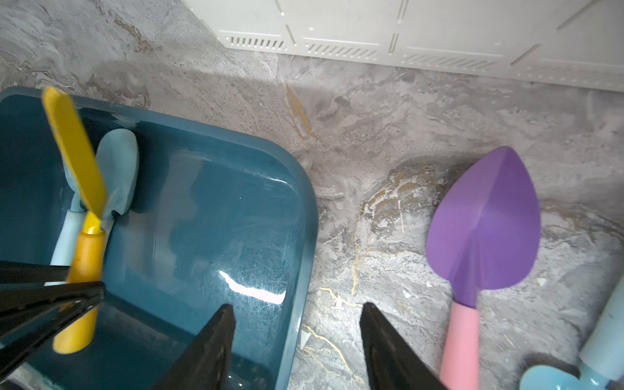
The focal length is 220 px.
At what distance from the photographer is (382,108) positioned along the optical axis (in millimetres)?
189

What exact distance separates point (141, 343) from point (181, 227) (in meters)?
0.129

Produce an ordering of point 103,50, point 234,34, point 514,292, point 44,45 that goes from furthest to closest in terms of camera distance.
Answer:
point 44,45 > point 103,50 > point 234,34 > point 514,292

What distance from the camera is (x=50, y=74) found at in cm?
30.0

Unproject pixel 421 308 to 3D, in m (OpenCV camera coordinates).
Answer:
(0.103, 0.093, 0.186)

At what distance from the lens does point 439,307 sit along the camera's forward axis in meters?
0.183

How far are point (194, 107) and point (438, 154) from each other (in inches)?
9.63

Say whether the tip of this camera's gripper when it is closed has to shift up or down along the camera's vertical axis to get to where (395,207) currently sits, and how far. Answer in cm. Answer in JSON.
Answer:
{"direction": "up", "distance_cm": 3.8}

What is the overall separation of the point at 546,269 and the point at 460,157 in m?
0.099

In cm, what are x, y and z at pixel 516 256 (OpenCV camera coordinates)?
(16.0, 4.4, 16.1)

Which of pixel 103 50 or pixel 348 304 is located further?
pixel 103 50

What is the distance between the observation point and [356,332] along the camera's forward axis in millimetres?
201

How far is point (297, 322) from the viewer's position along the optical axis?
5.50 inches

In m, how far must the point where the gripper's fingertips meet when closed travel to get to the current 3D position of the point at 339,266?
0.114

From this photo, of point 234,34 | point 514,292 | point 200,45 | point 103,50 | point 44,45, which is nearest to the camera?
point 514,292

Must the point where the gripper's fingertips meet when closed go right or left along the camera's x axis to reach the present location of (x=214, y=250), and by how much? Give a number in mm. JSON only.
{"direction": "left", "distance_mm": 93}

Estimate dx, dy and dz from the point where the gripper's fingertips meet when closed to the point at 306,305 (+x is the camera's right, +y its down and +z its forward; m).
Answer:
(0.005, 0.051, 0.117)

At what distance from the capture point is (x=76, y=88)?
0.944ft

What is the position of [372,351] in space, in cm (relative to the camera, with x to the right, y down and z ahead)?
(2.7, 5.6, 8.3)

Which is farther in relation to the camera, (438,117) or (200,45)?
(200,45)

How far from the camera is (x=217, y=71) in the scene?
231mm

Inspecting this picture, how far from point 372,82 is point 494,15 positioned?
0.269 feet

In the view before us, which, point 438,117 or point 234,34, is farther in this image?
point 234,34

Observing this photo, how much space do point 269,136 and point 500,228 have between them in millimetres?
203

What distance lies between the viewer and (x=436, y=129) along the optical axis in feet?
0.587

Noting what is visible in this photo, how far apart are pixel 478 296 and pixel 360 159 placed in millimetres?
141

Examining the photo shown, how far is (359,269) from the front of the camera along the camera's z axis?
0.651ft
